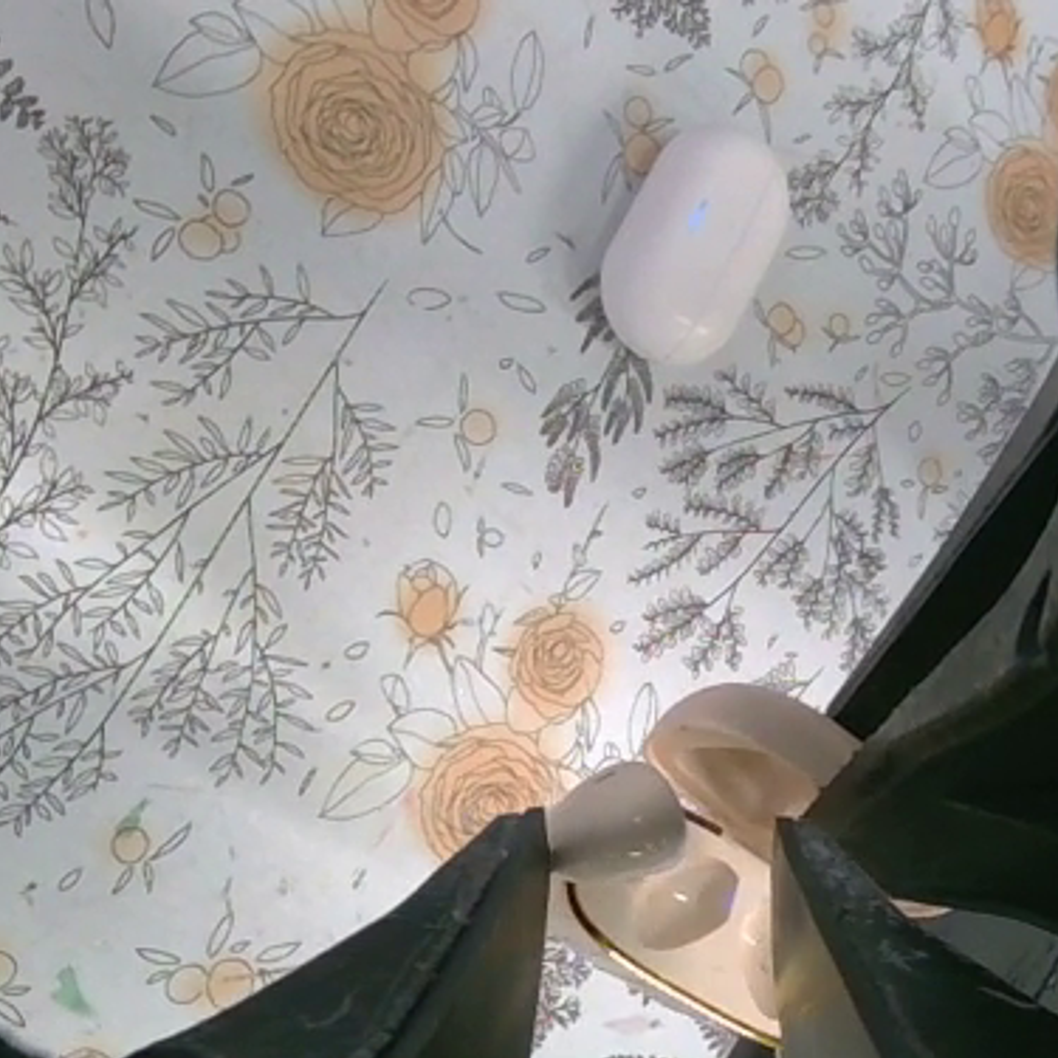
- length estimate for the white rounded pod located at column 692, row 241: 64 mm
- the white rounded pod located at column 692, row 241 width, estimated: 40 mm
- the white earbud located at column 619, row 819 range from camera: 148 mm
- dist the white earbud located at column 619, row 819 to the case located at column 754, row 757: 21 mm
